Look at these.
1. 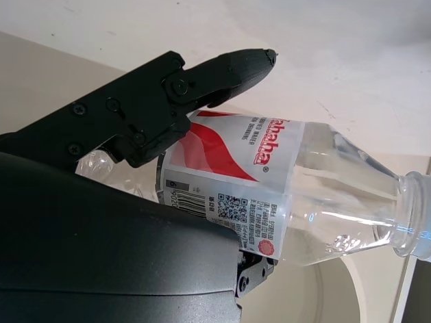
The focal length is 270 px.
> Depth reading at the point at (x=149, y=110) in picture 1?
around 8 cm
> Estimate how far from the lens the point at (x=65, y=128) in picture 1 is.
around 7 cm
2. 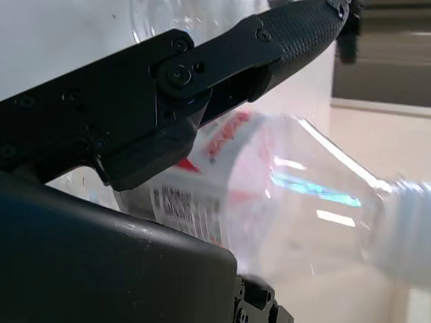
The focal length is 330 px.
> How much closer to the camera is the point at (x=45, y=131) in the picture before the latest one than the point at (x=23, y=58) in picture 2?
8 cm
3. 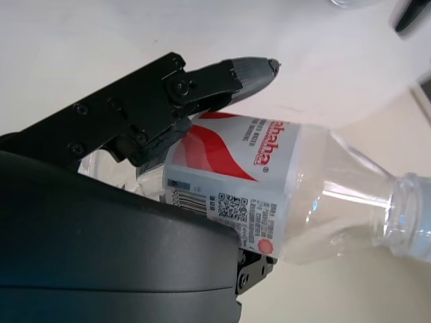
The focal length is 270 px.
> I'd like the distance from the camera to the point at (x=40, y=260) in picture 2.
around 5 cm
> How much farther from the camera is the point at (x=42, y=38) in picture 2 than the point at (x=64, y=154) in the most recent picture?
8 cm
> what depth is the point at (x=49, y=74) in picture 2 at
around 16 cm
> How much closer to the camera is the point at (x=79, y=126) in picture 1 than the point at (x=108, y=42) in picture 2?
11 cm
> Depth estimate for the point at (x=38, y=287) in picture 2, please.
around 5 cm
